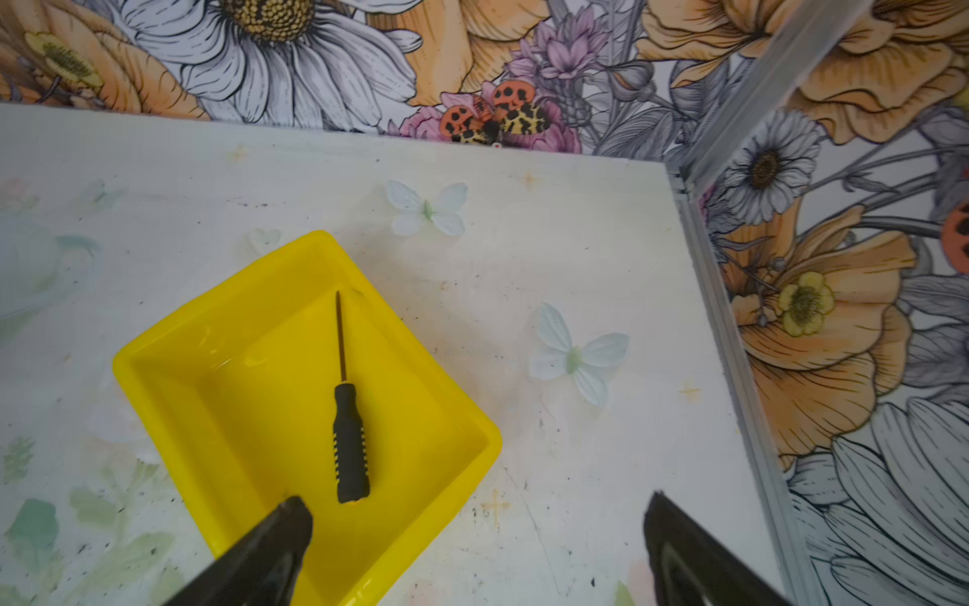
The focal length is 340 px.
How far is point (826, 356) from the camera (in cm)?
33.4
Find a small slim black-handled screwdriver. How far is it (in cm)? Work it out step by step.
Location: (348, 423)
Endpoints: (338, 291), (354, 500)
Apparent size = sqrt((354 - 338)**2 + (500 - 291)**2) = 210 px
Real size ~ 18.7 cm
Distance from the camera = focal length * real size / apparent size = 340 * 18.7 / 210 = 30.3 cm
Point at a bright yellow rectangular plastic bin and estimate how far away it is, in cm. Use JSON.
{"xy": [230, 375], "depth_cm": 31.3}
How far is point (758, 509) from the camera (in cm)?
31.0
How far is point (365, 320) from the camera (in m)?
0.34
